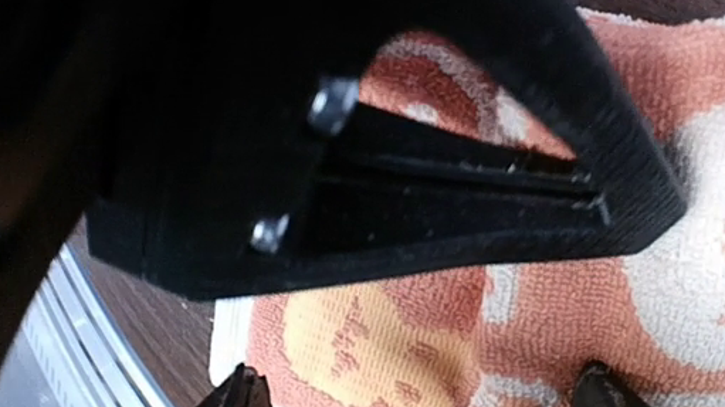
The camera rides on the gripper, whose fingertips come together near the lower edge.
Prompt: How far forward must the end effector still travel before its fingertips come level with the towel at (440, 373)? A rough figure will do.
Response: The towel at (440, 373): 0.01 metres.

